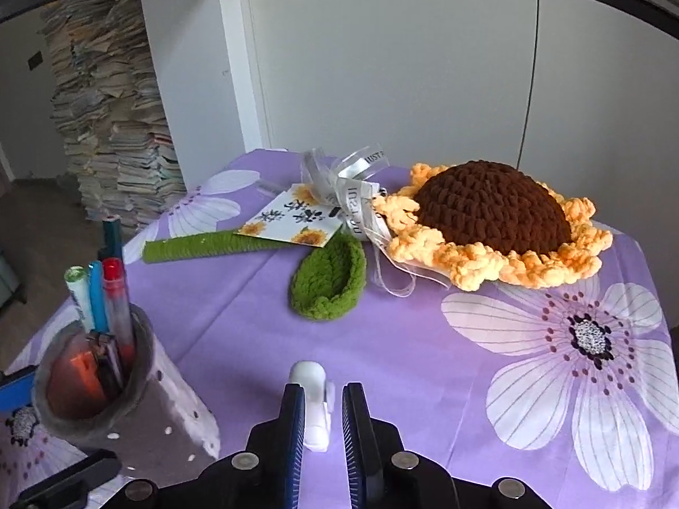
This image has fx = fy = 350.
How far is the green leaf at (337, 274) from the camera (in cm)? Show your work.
Real size: about 6.7 cm
Opposite edges: (298, 314), (363, 249)
Apparent size = sqrt((363 - 298)^2 + (314 - 249)^2) = 92 px
Depth = focal length * real size / apparent size = 350 * 6.7 / 92 = 25.5 cm
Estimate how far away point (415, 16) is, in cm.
41.2
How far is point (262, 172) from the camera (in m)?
0.45
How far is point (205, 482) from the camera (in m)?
0.07
